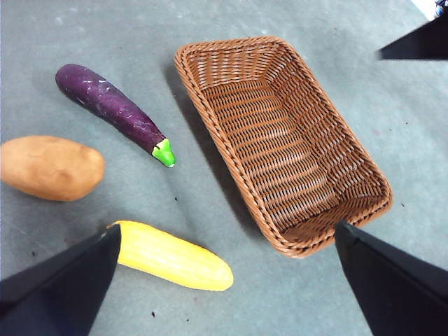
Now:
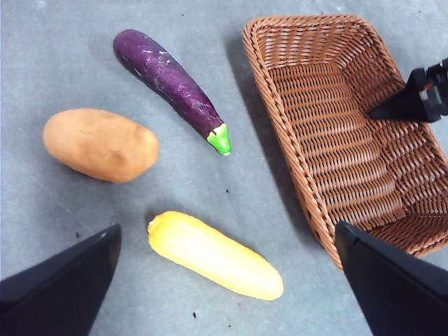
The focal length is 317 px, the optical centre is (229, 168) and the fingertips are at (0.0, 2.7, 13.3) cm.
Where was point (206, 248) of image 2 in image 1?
[156, 248]
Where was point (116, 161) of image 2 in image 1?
[64, 179]
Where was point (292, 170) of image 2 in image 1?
[230, 171]
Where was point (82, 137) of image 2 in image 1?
[29, 161]
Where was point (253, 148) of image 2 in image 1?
[196, 158]
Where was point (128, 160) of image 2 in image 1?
[75, 177]
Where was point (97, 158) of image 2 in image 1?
[45, 178]
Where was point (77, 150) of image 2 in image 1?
[25, 173]
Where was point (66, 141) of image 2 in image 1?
[15, 166]
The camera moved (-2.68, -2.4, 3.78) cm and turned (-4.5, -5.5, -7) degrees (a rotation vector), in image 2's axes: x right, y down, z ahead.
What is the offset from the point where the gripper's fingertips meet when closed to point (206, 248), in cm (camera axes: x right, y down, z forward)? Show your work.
Match in image 1: (156, 248)
Lens distortion: small
With the camera's turn undone = (156, 248) rotated by (4.5, 5.5, 7) degrees = (181, 214)
Parallax in y = 214 - 248 = -34 px
Pixels from centre = 214 - 168 = 46 px
Depth = (focal length * move down - pixels from centre * move ahead) / parallax = (317 * (-2.4) - 46 * 3.78) / (-34) = (-760.8 - 173.88) / (-34) = -934.68 / (-34) = 27.5 cm
Right of the camera = (x - centre x) * depth / focal length = (206 - 229) * 27.5 / 317 = -2.0 cm
Down from the camera = (y - centre y) * depth / focal length = (248 - 168) * 27.5 / 317 = 6.9 cm
Offset = (right, down, depth) - fingertips = (-2.0, 6.9, 27.5) - (0.0, 2.7, 13.3) = (-2.0, 4.2, 14.2) cm
Would closing now pinch that exact spot? no
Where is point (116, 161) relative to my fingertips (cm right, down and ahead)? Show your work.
Match in image 1: (64, 179)
Lens distortion: small
With the camera's turn undone = (64, 179) rotated by (4.5, 5.5, 7) degrees = (102, 137)
Parallax in y = 137 - 161 = -24 px
Pixels from centre = 137 - 168 = -31 px
Depth = (focal length * move down - pixels from centre * move ahead) / parallax = (317 * (-2.4) - (-31) * 3.78) / (-24) = (-760.8 - (-117.18)) / (-24) = -643.62 / (-24) = 26.8 cm
Right of the camera = (x - centre x) * depth / focal length = (116 - 229) * 26.8 / 317 = -9.6 cm
Down from the camera = (y - centre y) * depth / focal length = (161 - 168) * 26.8 / 317 = -0.6 cm
Offset = (right, down, depth) - fingertips = (-9.6, -0.6, 26.8) - (0.0, 2.7, 13.3) = (-9.6, -3.3, 13.5) cm
Would closing now pinch that exact spot? no
